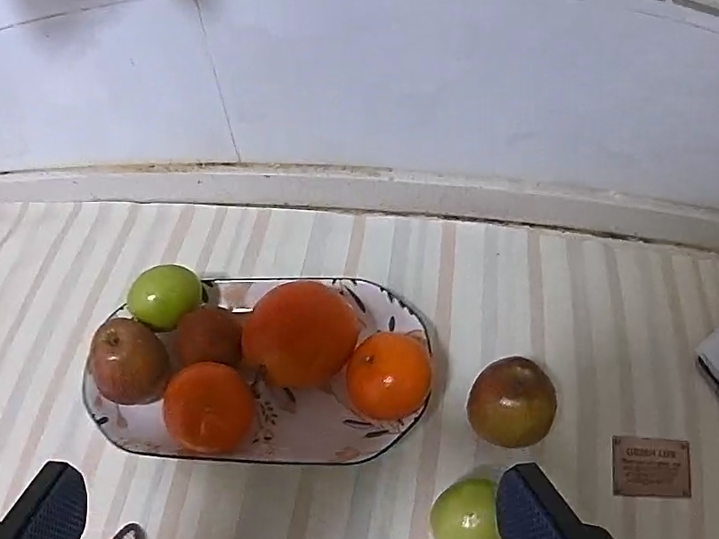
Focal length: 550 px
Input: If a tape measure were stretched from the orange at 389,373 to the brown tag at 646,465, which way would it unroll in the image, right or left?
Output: right
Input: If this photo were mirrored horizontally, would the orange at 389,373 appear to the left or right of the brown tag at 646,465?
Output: right
